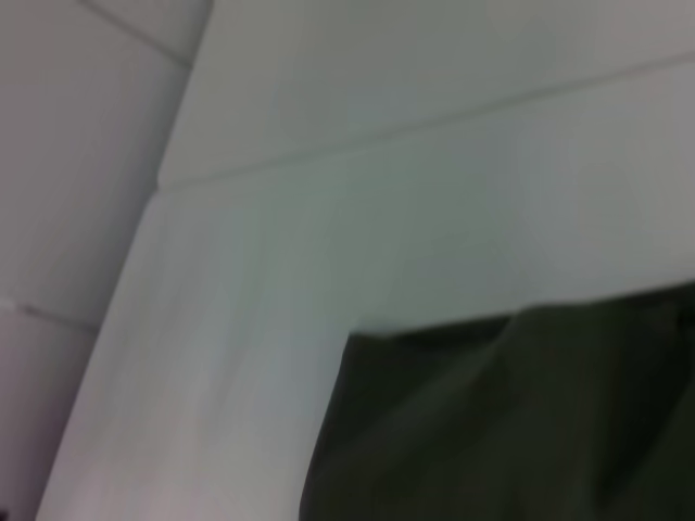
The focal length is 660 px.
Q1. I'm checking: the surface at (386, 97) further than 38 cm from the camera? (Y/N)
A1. Y.

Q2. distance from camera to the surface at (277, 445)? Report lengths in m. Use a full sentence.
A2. In this image, the depth of the surface at (277, 445) is roughly 0.505 m.

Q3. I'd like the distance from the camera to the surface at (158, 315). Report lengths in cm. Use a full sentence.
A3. In camera coordinates, the surface at (158, 315) has a depth of 73.2 cm.

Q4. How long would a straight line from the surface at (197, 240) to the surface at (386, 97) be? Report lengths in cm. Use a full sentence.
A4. The vector from the surface at (197, 240) to the surface at (386, 97) has a length of 28.3 cm.

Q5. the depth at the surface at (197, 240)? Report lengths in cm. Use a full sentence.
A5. In camera coordinates, the surface at (197, 240) has a depth of 73.2 cm.

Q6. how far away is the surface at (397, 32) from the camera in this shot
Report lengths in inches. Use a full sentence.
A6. Seen from the camera, the surface at (397, 32) lies at a depth of 23.5 in.

